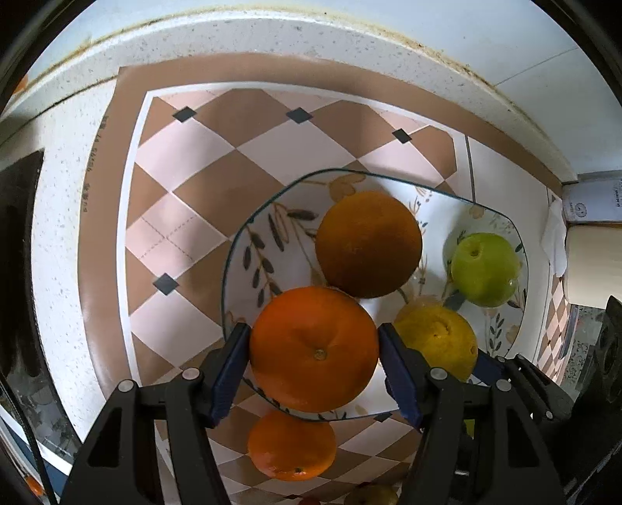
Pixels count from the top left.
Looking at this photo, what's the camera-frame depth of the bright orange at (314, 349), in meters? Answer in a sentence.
The bright orange at (314, 349) appears at a camera distance of 0.093 meters.

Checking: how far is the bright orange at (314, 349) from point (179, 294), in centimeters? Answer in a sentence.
The actual distance between the bright orange at (314, 349) and point (179, 294) is close to 9.7 centimeters.

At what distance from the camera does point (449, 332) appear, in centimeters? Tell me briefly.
The depth of point (449, 332) is 11.1 centimeters.

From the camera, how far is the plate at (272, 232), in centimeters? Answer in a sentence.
Relative to the camera, the plate at (272, 232) sits at a depth of 12.6 centimeters.

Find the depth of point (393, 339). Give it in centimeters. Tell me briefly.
The distance between the lens and point (393, 339) is 9.8 centimeters.

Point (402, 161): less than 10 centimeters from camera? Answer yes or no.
no

